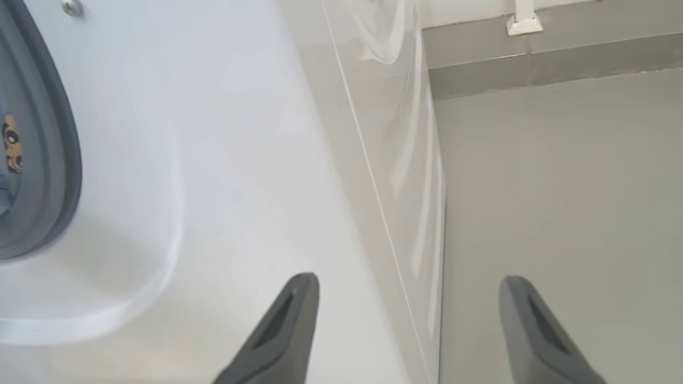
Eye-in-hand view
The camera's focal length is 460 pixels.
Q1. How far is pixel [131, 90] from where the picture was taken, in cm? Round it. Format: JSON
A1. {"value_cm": 23}

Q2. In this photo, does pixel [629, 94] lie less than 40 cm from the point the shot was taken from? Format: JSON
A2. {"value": false}

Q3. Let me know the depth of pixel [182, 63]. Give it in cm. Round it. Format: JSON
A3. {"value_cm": 20}

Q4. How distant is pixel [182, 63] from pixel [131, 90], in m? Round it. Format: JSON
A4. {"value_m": 0.05}

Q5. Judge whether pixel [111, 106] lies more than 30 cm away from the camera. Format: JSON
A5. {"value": false}

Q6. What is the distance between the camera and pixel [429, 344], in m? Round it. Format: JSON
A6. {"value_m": 0.41}

